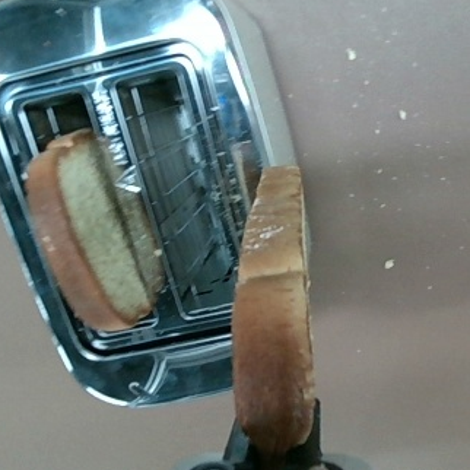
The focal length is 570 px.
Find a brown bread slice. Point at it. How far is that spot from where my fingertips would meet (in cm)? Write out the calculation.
Where the fingertips would meet: at (278, 430), depth ≈ 16.4 cm
Brown bread slice: at (275, 313), depth ≈ 12.9 cm
Forward = object depth - fingertip depth = 12.9 - 16.4 = -3.5 cm
Right of the fingertips ≈ 0.1 cm
Down from the fingertips ≈ -4.0 cm
Total distance = sqrt(forward^2 + right^2 + down^2) = sqrt((-3.5)^2 + 0.1^2 + (-4.0)^2) = 5.3 cm
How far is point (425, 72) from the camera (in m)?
0.466
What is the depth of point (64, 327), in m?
0.327
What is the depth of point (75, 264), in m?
0.269
